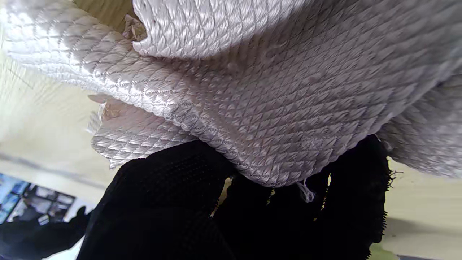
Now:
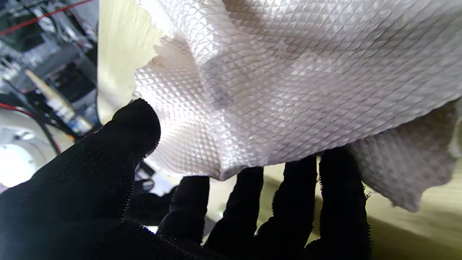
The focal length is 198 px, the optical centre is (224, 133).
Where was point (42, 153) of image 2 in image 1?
out of view
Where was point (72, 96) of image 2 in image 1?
out of view
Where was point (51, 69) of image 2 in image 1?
out of view
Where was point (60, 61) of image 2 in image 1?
out of view
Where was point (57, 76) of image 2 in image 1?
out of view
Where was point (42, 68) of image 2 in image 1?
out of view
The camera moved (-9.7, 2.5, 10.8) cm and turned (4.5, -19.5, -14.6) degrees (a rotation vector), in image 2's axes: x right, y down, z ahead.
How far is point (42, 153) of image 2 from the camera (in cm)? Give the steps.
In image 1: out of view, so can't triangulate
Depth by eye ≈ 35.8 cm
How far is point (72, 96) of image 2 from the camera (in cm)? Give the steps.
In image 1: out of view, so can't triangulate
Depth by eye ≈ 227.3 cm
